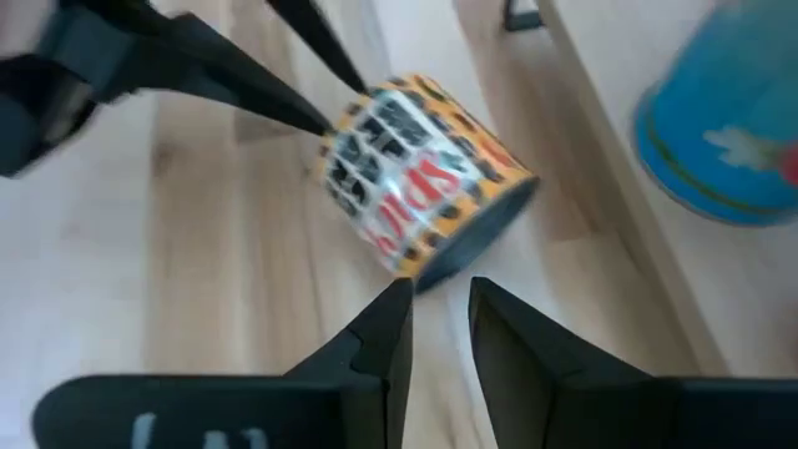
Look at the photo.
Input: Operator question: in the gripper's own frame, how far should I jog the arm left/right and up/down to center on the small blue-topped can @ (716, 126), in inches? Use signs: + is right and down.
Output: (3.0, -1.7)
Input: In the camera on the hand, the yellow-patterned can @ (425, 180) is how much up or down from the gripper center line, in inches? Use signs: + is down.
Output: -1.0
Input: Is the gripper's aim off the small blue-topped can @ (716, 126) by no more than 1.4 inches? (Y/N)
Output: N
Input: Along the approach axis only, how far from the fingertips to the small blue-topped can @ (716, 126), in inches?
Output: 0.7
